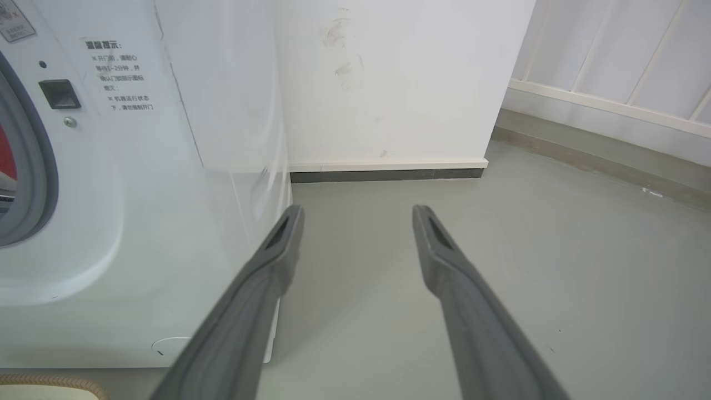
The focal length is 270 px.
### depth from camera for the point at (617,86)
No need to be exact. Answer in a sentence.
From the lens, the point at (617,86) is about 113 centimeters away.

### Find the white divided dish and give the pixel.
This photo doesn't show any white divided dish.

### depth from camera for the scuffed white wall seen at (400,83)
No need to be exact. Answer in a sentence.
The scuffed white wall seen at (400,83) sits 80 centimeters from the camera.

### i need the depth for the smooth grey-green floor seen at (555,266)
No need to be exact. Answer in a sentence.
From the viewpoint of this photo, the smooth grey-green floor seen at (555,266) is 69 centimeters away.

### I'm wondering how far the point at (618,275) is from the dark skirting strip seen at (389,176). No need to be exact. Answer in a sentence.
Measured in 3D, the distance from the dark skirting strip seen at (389,176) to the point at (618,275) is 69 centimeters.

